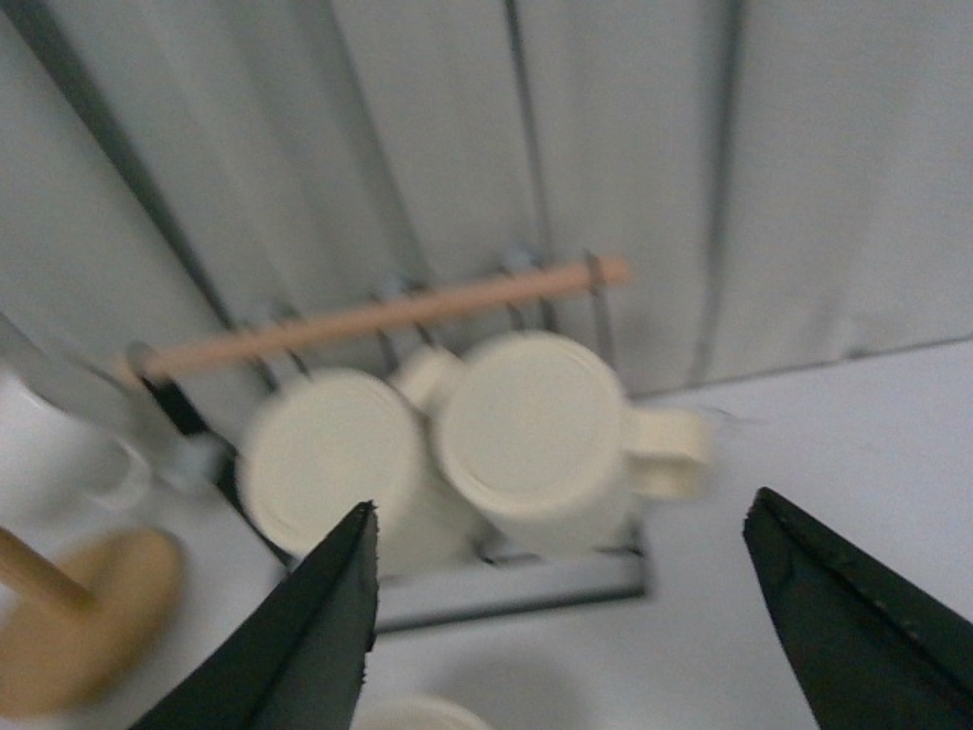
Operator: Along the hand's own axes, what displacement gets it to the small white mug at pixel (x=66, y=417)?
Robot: Left 24.4 cm, then down 12.0 cm, then forward 20.1 cm.
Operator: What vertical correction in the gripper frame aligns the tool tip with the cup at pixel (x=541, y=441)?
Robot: Down 6.4 cm.
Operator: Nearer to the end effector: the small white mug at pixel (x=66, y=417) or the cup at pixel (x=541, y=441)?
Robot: The cup.
